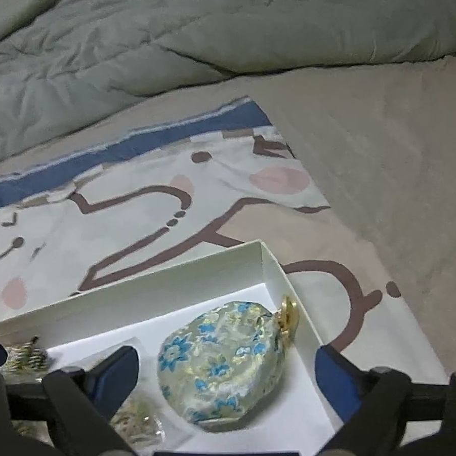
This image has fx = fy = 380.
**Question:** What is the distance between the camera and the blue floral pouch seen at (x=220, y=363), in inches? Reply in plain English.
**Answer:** In this image, the depth of the blue floral pouch seen at (x=220, y=363) is roughly 9.4 in.

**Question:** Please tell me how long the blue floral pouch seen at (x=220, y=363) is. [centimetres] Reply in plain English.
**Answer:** At its longest, the blue floral pouch seen at (x=220, y=363) measures roughly 10.8 cm.

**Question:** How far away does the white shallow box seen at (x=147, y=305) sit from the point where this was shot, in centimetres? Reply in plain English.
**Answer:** Looking through the camera, the white shallow box seen at (x=147, y=305) is about 29.8 cm away.

